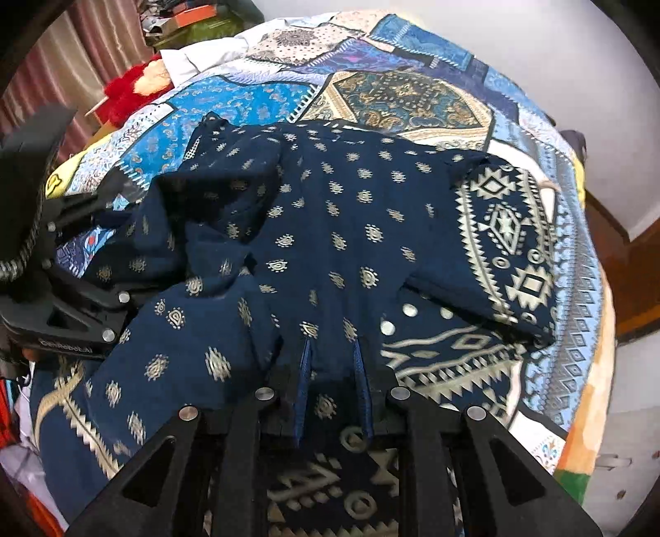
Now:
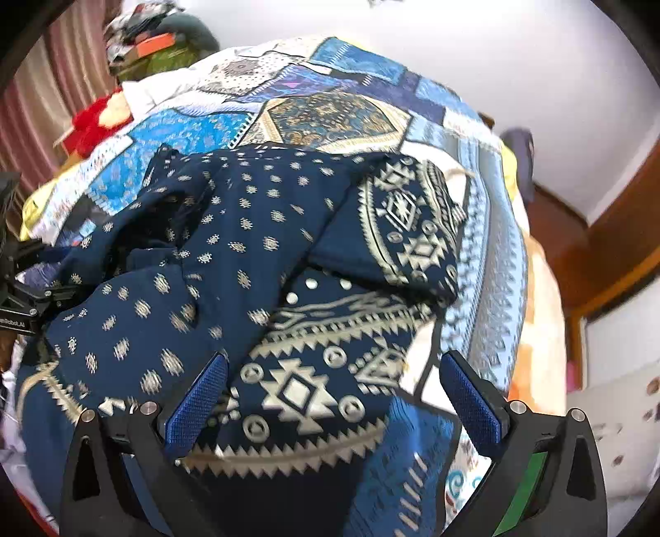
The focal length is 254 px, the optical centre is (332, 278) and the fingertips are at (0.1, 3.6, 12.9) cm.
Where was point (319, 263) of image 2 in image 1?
[419, 285]
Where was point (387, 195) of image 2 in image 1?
[489, 207]
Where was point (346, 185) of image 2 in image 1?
[446, 188]
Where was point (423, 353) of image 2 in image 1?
[515, 398]
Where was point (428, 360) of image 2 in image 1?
[517, 404]
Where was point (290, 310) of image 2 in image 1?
[390, 348]
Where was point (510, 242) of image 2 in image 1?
[589, 271]
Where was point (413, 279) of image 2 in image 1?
[522, 319]
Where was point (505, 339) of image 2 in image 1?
[576, 381]
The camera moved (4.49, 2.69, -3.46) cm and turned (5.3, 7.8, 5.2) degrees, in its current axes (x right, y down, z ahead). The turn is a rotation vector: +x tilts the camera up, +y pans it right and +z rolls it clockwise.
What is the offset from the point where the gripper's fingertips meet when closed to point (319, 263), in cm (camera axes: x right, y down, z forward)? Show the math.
In image 1: (419, 285)
Lens distortion: small
Without the rotation = (419, 285) rotated by (-5.3, -7.8, -5.2) degrees = (384, 302)
Disparity in x = 384 - 319 = 65 px
Pixels from centre = 384 - 332 = 52 px
Depth = (focal length * move right - pixels from centre * move ahead) / disparity = (254 * 4.49 - 52 * (-3.46)) / 65 = (1140.46 - (-179.92)) / 65 = 1320.38 / 65 = 20.3 cm
Right of the camera = (x - centre x) * depth / focal length = (319 - 332) * 20.3 / 254 = -1.0 cm
Down from the camera = (y - centre y) * depth / focal length = (263 - 278) * 20.3 / 254 = -1.2 cm
From the fingertips = (right, down, depth) - fingertips = (-1.0, -1.2, 20.3) - (0.1, 3.6, 12.9) = (-1.1, -4.8, 7.4) cm
Would closing now pinch that exact spot? no
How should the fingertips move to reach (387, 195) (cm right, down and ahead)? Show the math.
In image 1: (489, 207)
Lens distortion: too large to triangulate
Depth by eye: about 23.0 cm
Right of the camera: about 5.2 cm
Down from the camera: about -7.9 cm
From the fingertips = (right, down, depth) - fingertips = (5.2, -7.9, 23.0) - (0.1, 3.6, 12.9) = (5.1, -11.5, 10.1) cm
Would closing now pinch that exact spot? no
